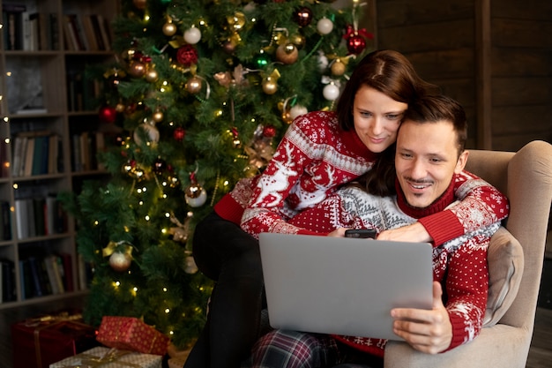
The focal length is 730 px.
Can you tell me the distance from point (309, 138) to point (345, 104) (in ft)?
0.45

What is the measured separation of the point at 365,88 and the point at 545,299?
6.42 ft

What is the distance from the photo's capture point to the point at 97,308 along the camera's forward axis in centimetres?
332

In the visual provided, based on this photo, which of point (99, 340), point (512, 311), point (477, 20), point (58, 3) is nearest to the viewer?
point (512, 311)

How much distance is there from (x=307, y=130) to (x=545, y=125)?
2194 mm

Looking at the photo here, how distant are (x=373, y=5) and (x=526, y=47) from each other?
83 centimetres

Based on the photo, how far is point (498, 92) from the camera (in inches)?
141

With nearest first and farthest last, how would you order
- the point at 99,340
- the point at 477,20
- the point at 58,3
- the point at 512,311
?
1. the point at 512,311
2. the point at 99,340
3. the point at 477,20
4. the point at 58,3

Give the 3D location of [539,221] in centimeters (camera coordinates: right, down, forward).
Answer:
(61, 9, 168)

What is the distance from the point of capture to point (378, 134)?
1849 mm

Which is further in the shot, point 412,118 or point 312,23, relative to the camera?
point 312,23

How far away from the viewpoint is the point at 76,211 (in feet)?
11.2

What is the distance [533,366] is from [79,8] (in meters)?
3.30

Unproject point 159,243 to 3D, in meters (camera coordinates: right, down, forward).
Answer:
(-0.50, 0.25, 3.11)

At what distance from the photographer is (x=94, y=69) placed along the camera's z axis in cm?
338

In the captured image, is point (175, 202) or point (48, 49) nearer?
point (175, 202)

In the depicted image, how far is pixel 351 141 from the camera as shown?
1999 millimetres

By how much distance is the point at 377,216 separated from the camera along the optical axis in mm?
1864

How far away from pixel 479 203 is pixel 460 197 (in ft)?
0.31

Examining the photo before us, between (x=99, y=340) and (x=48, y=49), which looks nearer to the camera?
(x=99, y=340)

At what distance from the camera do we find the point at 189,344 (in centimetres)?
293

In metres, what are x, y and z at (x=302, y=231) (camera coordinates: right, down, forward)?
(0.07, 0.12, 1.83)

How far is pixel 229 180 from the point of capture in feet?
9.42
